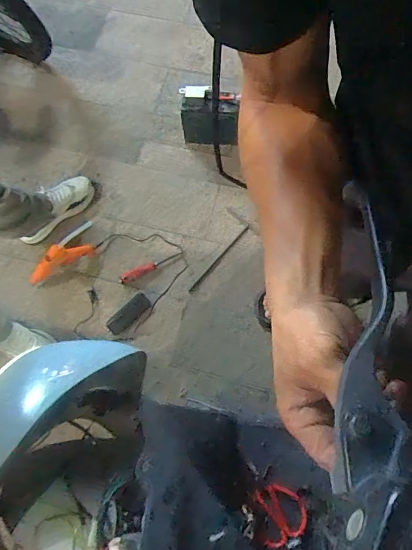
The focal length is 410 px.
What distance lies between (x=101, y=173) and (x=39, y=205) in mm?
238

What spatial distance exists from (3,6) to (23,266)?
869 mm

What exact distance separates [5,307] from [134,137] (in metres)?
0.659

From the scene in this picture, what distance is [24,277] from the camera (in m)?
1.259

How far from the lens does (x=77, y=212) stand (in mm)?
1199

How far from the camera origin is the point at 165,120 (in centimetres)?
137.1

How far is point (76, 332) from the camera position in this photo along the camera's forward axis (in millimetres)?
1165

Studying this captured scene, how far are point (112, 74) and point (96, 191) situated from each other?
1.529ft

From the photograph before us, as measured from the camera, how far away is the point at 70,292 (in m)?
1.157

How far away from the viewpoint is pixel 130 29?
59.37 inches

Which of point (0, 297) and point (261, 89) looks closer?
point (261, 89)

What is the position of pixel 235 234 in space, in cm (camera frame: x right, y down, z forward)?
(9.0, -12.3, 124.9)

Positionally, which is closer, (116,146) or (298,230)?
(298,230)

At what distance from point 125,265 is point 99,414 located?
1.591 ft

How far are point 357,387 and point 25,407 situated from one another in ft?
1.933

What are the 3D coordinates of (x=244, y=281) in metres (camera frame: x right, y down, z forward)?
(0.115, 0.020, 1.219)

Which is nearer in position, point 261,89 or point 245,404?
point 261,89

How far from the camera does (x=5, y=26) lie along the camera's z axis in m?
1.395

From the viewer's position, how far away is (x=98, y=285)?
1177 millimetres

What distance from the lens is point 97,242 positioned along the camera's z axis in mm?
1187

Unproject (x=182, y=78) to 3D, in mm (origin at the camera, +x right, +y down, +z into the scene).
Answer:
(-80, -671, 1414)

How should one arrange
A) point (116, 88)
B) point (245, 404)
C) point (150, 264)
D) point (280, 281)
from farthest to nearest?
1. point (116, 88)
2. point (150, 264)
3. point (245, 404)
4. point (280, 281)

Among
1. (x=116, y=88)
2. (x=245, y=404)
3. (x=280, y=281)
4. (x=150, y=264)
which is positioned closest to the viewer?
(x=280, y=281)
